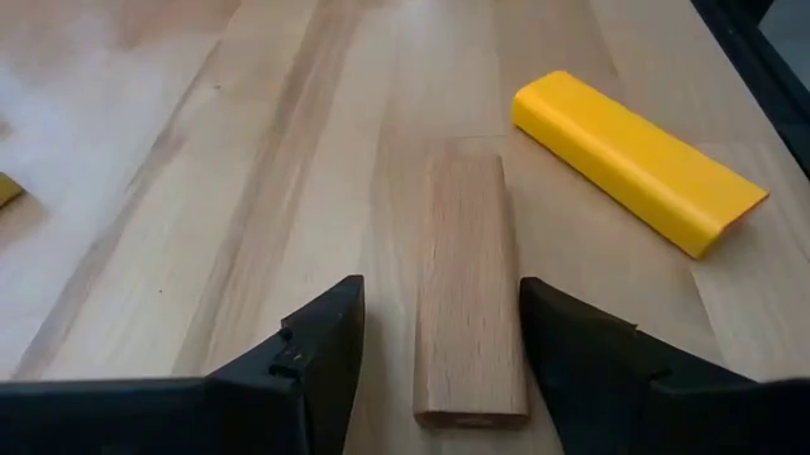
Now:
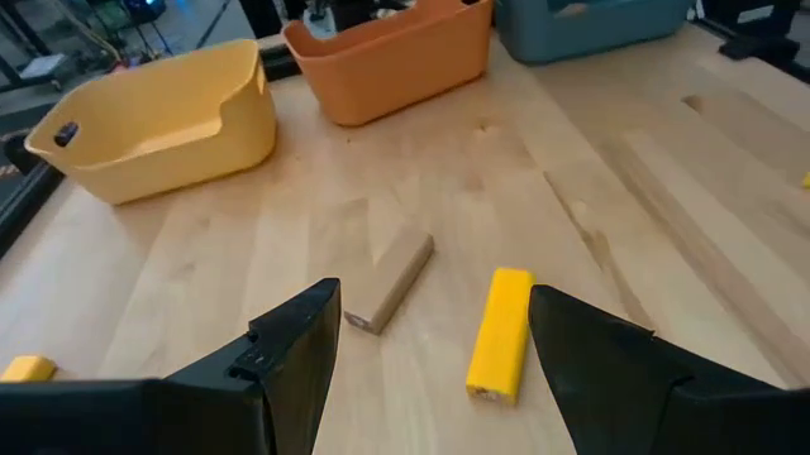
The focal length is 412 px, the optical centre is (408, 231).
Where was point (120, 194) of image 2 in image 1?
out of view
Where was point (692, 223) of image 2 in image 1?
[305, 154]
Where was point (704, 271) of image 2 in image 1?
[237, 232]
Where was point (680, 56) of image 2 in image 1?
out of view
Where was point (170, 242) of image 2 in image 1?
out of view
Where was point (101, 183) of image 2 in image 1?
out of view
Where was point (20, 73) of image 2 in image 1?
out of view
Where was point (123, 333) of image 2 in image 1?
out of view
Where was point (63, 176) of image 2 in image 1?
out of view
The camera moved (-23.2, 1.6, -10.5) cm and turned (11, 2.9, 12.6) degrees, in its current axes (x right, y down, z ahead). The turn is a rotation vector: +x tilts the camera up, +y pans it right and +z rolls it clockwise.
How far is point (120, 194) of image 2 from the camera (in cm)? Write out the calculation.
In image 1: out of view, so can't triangulate
Depth: about 38.7 cm
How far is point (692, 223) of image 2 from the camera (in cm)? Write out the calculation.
In image 1: (305, 154)
Lens distortion: small
With the camera's turn undone = (305, 154) rotated by (-11, -2.9, -12.6) degrees = (278, 259)
Parallax in x = 278 - 692 = -414 px
Pixels from centre = 278 - 408 = -130 px
Depth = (focal length * move right - pixels from centre * move ahead) / parallax = (412 * (-23.2) - (-130) * (-10.5)) / (-414) = (-9558.4 - 1365) / (-414) = -10923.4 / (-414) = 26.4 cm
